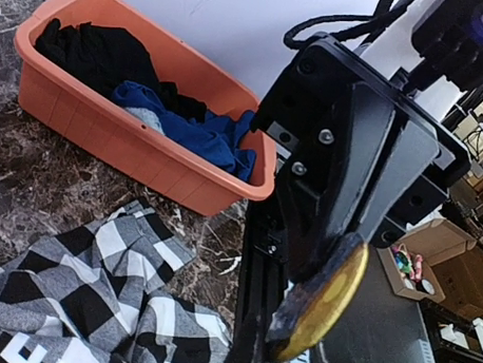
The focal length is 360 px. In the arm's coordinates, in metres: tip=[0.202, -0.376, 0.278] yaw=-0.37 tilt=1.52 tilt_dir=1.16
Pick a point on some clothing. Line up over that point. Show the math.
Clothing: at (215, 138)
Going straight down, the gripper lands at: (288, 324)
Offset right in the picture ≈ 0.024 m, after correcting for the viewing angle (in raw pixels, the point is left of the landing spot)
Offset up in the picture ≈ 0.383 m
Picture right, in the arm's axes = (cos(yaw), sin(yaw)) = (cos(-0.37), sin(-0.37)) = (0.932, -0.362)
Picture up, in the arm's axes = (-sin(yaw), cos(yaw)) = (0.362, 0.932)
Move = offset right × picture right + offset up × picture up = 0.024 × (0.932, -0.362) + 0.383 × (0.362, 0.932) = (0.161, 0.348) m
New position = tip + move = (0.202, -0.376) + (0.161, 0.348) = (0.363, -0.028) m
Length of the move = √(0.161² + 0.348²) = 0.383 m
Lined up to begin with (within 0.02 m)? 0.383 ≥ 0.02, so no
